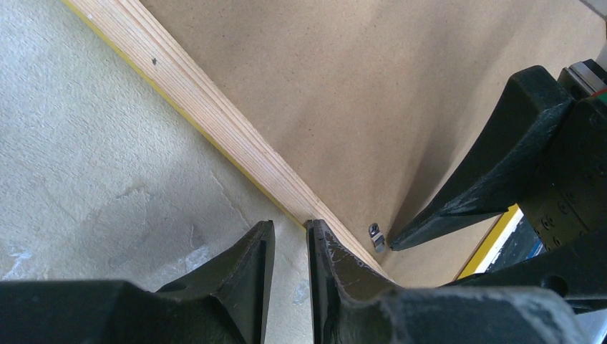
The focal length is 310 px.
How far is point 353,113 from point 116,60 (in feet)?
0.352

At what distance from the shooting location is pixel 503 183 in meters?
0.148

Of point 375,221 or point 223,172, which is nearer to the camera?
point 223,172

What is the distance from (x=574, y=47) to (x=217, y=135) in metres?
0.323

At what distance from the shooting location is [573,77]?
114mm

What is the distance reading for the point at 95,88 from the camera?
10.8cm

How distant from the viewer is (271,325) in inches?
7.00

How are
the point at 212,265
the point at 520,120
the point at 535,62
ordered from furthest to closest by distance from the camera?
the point at 535,62 > the point at 520,120 > the point at 212,265

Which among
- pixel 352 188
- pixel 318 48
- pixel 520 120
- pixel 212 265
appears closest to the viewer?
pixel 212 265

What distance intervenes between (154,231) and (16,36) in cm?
8.0

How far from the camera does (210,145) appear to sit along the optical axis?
0.134m

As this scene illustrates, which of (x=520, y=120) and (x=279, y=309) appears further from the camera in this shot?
(x=279, y=309)

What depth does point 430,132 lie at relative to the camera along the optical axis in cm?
19.5

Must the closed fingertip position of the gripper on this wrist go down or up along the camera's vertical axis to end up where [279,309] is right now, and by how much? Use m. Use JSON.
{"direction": "down", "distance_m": 0.053}

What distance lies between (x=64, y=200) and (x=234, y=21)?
9.3cm

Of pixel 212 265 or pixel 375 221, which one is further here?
pixel 375 221

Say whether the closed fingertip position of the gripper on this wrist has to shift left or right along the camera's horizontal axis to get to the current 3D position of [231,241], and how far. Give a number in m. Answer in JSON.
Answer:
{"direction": "left", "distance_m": 0.030}

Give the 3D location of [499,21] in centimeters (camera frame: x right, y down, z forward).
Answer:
(12.9, -10.3, 20.4)

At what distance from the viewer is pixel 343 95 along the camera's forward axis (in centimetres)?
15.7

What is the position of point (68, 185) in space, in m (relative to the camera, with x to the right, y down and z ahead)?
(-0.088, 0.004, 0.111)

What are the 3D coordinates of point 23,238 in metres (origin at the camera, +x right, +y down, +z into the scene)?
(-0.101, 0.023, 0.108)

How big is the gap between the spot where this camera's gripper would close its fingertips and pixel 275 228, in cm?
1.7

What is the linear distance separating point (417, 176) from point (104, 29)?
0.177m

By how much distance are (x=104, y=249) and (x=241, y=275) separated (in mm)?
77

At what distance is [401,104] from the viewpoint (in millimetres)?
178

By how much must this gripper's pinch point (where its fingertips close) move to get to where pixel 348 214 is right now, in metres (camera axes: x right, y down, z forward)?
(0.031, -0.002, 0.029)

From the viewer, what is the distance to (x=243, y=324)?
7.7cm
